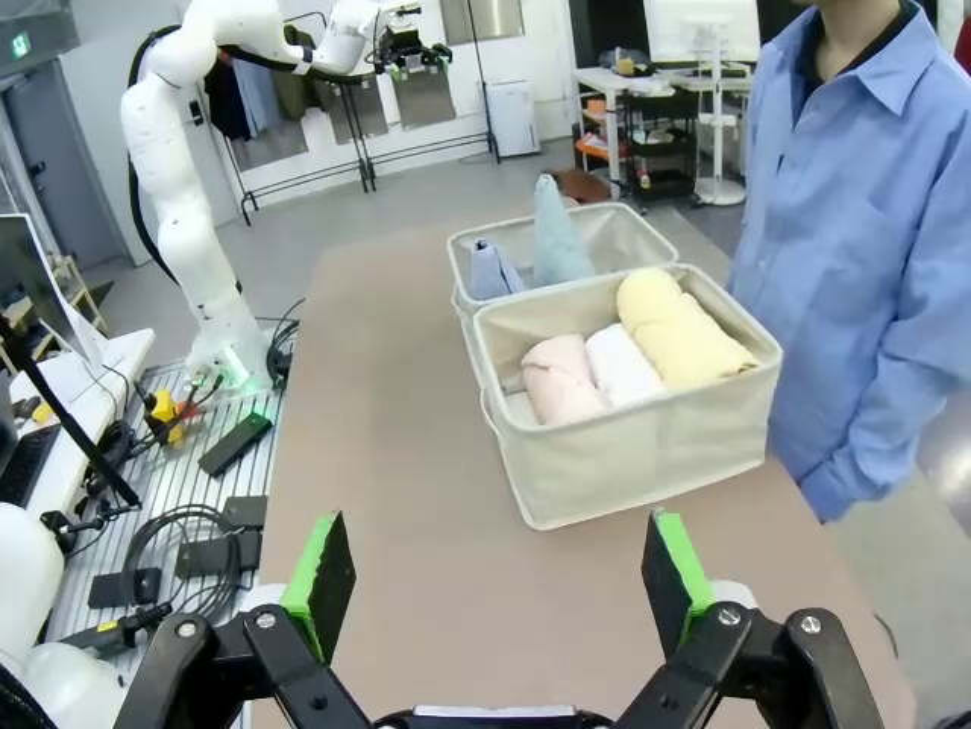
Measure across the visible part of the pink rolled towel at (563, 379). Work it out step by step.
Actual size ≈ 7.9 cm
Edge pixels: (527, 392), (591, 371)
Size in the image = √((591 - 527)² + (392 - 371)²) = 67 px
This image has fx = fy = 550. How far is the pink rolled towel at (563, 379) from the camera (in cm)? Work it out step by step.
Distance from the camera = focal length · actual size / size in the image = 550 · 7.9 / 67 = 64.9 cm
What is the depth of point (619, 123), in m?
2.956
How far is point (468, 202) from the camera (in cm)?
350.0
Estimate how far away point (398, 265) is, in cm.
105.3
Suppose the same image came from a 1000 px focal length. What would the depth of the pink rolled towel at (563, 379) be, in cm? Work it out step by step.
Distance from the camera = focal length · actual size / size in the image = 1000 · 7.9 / 67 = 117.9 cm
